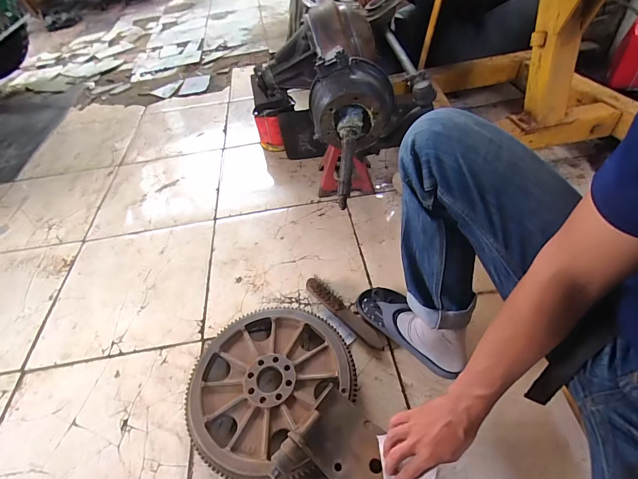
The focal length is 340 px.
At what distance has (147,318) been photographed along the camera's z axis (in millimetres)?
819

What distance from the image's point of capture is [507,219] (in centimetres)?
41.7

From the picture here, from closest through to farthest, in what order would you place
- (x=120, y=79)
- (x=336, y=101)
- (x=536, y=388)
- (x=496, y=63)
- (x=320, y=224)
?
(x=536, y=388), (x=336, y=101), (x=320, y=224), (x=496, y=63), (x=120, y=79)

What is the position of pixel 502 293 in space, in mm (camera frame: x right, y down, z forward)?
(260, 77, 481)

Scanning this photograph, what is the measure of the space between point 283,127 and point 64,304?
805mm

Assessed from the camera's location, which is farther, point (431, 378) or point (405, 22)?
point (405, 22)

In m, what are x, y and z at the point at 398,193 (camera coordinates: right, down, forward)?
(0.245, -0.141, 1.048)

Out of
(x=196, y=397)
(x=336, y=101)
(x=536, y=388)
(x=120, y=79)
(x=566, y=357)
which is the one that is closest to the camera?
(x=566, y=357)

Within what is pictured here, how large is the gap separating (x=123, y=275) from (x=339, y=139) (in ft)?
2.210

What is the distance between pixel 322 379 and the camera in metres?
0.644

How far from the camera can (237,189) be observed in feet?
3.713

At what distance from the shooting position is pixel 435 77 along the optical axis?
1189 mm

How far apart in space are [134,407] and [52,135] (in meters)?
1.391

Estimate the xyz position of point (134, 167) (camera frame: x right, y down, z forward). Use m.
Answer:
(-0.695, -0.270, 1.277)

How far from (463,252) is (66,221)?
3.873 ft

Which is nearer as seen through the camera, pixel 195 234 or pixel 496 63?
pixel 195 234

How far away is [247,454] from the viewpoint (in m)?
0.574

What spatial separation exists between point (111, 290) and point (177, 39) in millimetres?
2110

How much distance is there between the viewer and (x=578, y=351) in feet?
1.268

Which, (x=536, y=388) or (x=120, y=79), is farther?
(x=120, y=79)

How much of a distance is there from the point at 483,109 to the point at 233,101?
3.555 ft

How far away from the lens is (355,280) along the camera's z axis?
836mm

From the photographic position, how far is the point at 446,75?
1196 millimetres
